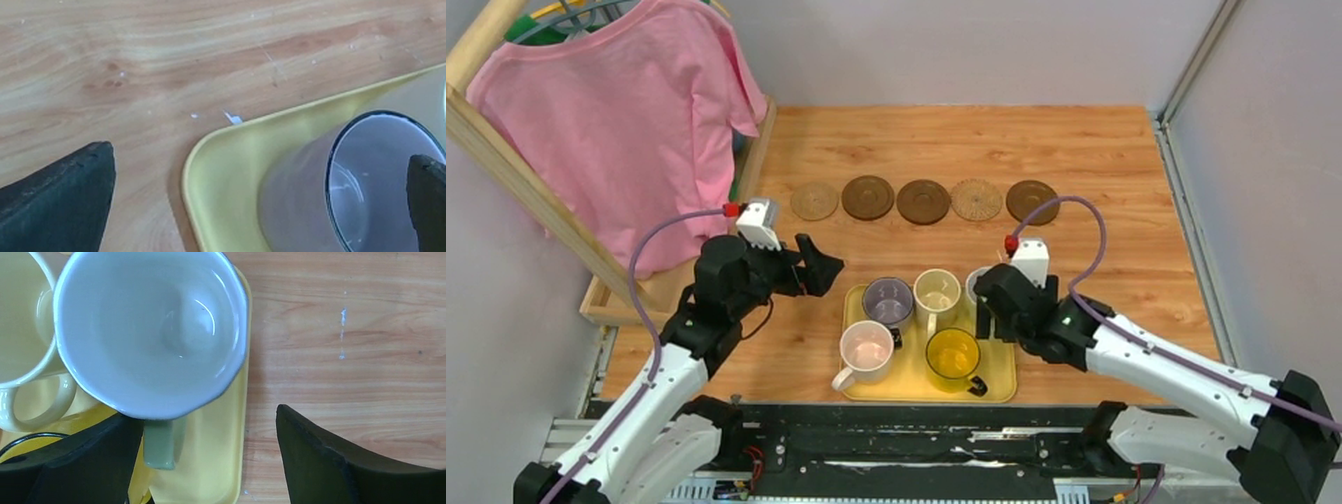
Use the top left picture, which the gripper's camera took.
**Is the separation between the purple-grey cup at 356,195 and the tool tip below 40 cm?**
yes

